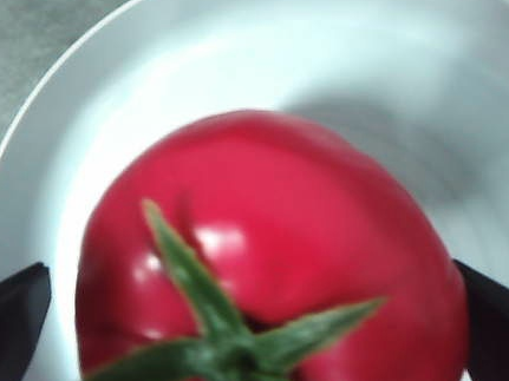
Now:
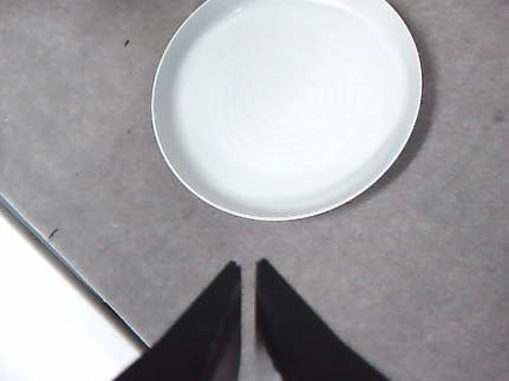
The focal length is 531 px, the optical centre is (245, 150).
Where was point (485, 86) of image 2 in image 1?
out of view
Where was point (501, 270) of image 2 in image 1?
out of view
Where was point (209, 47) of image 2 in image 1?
[131, 118]
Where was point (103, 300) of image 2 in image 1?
out of view
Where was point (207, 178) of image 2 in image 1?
out of view
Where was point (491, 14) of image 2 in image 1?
out of view
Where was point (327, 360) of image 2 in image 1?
on the gripper
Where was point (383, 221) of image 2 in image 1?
out of view
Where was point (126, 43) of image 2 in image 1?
out of view
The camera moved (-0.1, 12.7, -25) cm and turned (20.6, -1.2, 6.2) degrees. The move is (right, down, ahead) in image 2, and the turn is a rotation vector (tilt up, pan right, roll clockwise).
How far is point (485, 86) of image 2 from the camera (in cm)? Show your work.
Same point in image 1: out of view, so can't triangulate
Depth ≈ 34.8 cm
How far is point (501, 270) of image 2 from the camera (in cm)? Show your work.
Same point in image 1: out of view, so can't triangulate
Depth ≈ 31.2 cm
